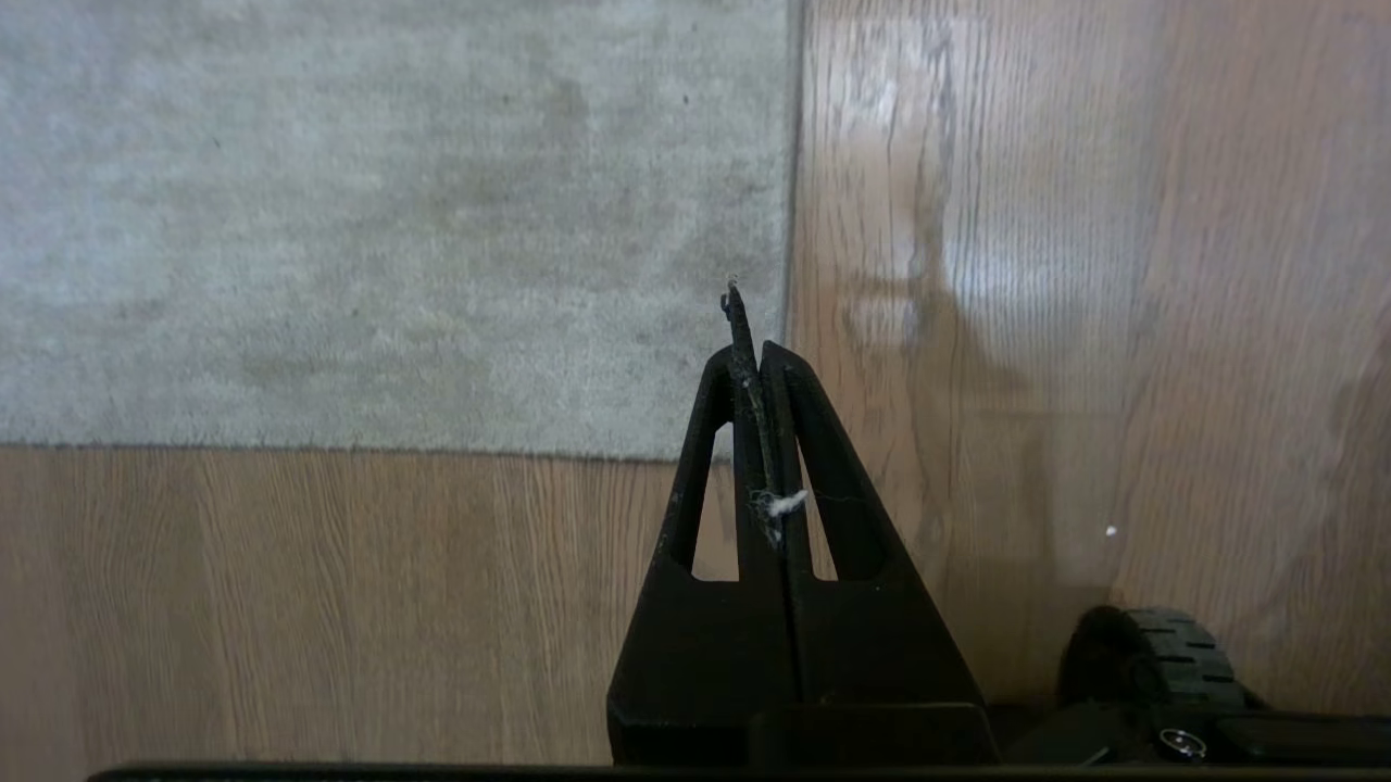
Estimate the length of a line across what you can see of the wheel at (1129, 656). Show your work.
Real size ≈ 11.8 cm
Edges: (1064, 656), (1226, 656)
Size in pixels = 1226 - 1064 = 162 px
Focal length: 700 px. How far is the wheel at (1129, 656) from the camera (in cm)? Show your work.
Distance = focal length · real size / size in pixels = 700 · 11.8 / 162 = 51.0 cm
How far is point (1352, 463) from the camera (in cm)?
56.5
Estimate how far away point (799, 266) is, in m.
0.552
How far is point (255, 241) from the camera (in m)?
0.555
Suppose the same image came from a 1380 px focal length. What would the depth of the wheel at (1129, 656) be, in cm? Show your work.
Distance = focal length · real size / size in pixels = 1380 · 11.8 / 162 = 100.5 cm
